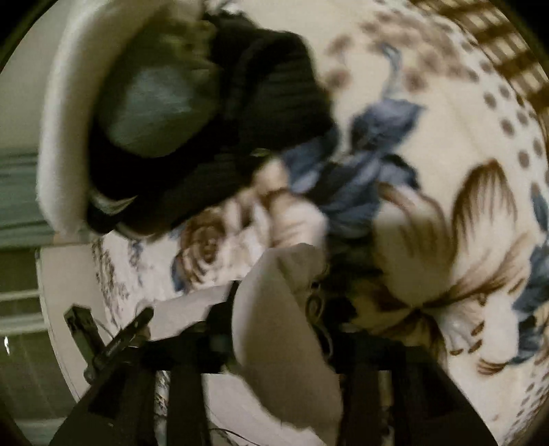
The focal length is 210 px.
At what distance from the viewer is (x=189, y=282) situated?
230 millimetres

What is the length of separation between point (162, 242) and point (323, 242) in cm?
23.9

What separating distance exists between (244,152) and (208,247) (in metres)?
0.103

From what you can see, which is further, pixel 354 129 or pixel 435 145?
pixel 354 129

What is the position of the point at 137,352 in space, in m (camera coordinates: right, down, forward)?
(-0.054, 0.048, 0.061)

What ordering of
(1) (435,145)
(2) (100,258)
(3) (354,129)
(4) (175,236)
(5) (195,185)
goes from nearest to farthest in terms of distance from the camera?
(1) (435,145) → (3) (354,129) → (5) (195,185) → (4) (175,236) → (2) (100,258)

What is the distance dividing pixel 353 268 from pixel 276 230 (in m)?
0.060

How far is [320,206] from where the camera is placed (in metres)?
0.137

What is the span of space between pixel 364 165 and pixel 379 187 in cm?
1.7

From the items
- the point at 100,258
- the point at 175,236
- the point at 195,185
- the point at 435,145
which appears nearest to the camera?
the point at 435,145

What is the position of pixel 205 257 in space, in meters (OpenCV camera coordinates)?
(-0.068, 0.024, 0.208)

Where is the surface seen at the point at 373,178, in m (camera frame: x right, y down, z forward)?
(0.064, -0.035, 0.118)

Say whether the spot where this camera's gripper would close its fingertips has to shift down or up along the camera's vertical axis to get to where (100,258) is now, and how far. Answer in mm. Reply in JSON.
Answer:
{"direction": "down", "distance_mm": 81}

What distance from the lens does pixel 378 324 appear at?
11.6cm

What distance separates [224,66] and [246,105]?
3.5 cm

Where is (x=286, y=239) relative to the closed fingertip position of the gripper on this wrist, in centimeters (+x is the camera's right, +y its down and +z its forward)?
(0.9, -3.2, 1.5)

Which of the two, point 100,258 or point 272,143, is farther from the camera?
point 100,258

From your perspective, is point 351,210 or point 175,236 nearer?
point 351,210

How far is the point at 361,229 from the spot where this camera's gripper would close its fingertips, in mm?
68

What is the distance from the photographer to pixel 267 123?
131 millimetres

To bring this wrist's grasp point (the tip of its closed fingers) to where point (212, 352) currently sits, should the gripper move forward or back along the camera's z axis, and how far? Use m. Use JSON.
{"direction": "back", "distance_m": 0.057}

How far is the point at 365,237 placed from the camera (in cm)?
12.5

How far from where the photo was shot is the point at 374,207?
0.120 metres

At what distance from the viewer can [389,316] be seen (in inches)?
4.50

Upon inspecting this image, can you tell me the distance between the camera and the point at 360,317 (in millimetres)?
123

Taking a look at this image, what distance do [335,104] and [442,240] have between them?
0.378 ft

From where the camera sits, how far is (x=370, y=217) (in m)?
0.122
